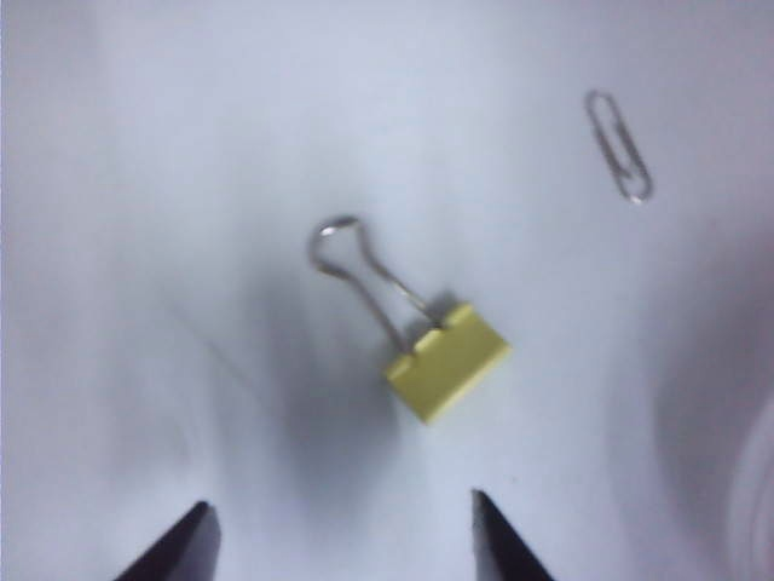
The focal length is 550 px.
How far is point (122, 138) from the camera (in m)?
0.121
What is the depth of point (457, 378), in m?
0.120
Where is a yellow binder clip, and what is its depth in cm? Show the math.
Pixel: (437, 369)
Endpoints: (319, 227), (470, 388)
Size in the image = sqrt((470 - 319)^2 + (388 - 227)^2) = 221 px
Physical size ≈ 4.9 cm
Depth = focal length * physical size / size in the image = 550 * 4.9 / 221 = 12.2 cm
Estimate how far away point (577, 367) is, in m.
0.131
